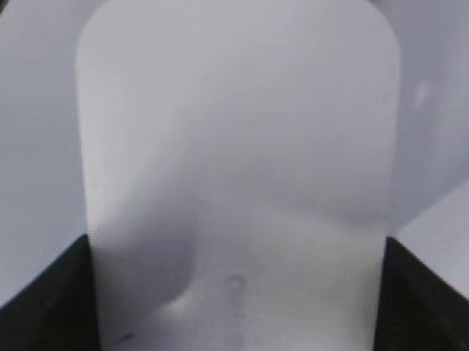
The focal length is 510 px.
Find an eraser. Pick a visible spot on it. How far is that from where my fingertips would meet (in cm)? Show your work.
Where the fingertips would meet: at (234, 266), depth ~ 12.1 cm
Eraser: at (237, 168), depth ~ 10.2 cm
Ahead = object depth - fingertip depth = 10.2 - 12.1 = -1.9 cm
Right of the fingertips ~ 0.1 cm
Down from the fingertips ~ -2.4 cm
Straight-line distance = sqrt(ahead**2 + right**2 + down**2) = sqrt((-1.9)**2 + 0.1**2 + (-2.4)**2) = 3.1 cm
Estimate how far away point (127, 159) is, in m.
0.10
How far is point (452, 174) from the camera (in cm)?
13.7
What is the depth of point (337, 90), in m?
0.10
